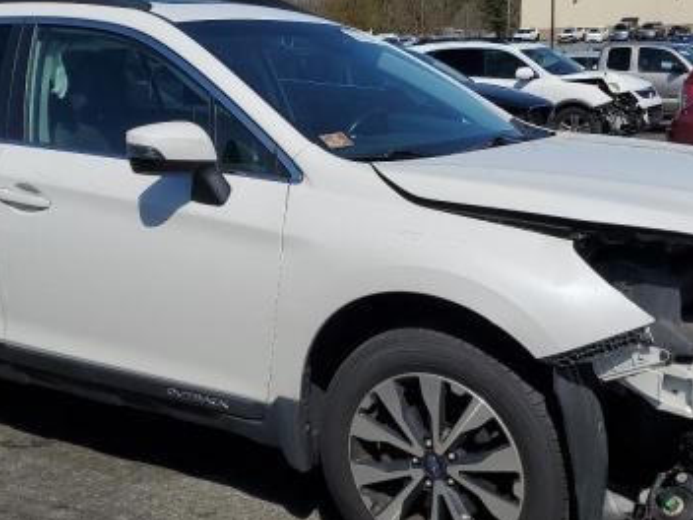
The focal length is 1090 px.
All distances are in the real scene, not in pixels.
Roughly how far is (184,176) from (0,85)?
1.09m

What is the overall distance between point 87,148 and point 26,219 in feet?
1.17

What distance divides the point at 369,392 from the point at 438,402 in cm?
23

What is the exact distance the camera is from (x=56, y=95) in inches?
165

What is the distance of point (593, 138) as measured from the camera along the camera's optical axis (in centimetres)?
442

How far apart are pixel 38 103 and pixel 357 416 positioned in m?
1.83

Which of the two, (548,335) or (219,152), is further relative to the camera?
(219,152)

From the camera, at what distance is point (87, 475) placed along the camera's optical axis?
14.3 ft

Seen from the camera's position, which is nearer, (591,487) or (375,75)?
(591,487)

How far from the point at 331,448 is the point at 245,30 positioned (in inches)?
64.8

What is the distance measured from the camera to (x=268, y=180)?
358cm

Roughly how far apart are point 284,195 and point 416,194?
0.46m

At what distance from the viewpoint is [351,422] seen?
3.40 meters

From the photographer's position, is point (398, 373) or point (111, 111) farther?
point (111, 111)

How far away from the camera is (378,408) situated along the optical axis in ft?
11.0

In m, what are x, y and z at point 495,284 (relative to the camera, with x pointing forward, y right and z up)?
(3.07, 0.42, -0.07)

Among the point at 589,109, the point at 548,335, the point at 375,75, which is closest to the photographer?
the point at 548,335

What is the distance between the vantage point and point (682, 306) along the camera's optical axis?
3.17 metres

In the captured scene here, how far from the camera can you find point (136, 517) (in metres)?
3.98

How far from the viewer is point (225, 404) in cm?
370

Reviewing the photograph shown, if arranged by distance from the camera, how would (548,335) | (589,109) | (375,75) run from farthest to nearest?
(589,109) > (375,75) > (548,335)

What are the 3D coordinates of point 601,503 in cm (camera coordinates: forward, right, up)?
(300, 70, -67)

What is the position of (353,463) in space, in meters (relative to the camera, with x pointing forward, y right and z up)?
(3.44, 0.02, -0.64)
